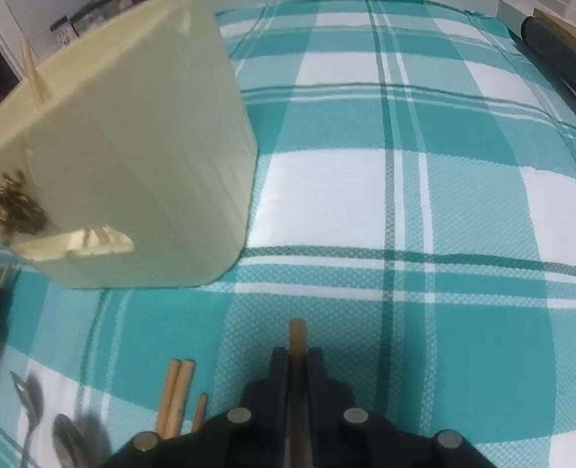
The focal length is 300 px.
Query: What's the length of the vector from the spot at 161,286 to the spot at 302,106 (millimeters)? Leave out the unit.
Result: 176
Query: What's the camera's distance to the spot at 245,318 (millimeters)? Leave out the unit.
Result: 148
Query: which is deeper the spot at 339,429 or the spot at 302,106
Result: spot at 302,106
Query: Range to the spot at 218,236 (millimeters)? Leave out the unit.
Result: 145
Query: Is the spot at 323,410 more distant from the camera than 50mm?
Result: yep
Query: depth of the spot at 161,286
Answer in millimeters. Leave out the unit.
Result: 161
